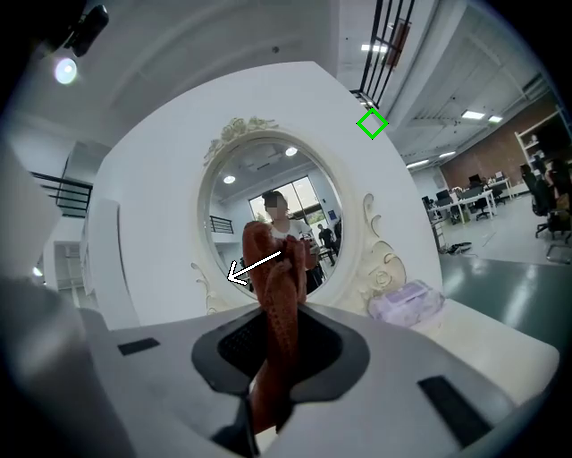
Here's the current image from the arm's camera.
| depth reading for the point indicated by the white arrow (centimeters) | 40.8 |
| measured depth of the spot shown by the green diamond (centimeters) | 37.1 |
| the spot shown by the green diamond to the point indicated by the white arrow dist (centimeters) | 75.1 |
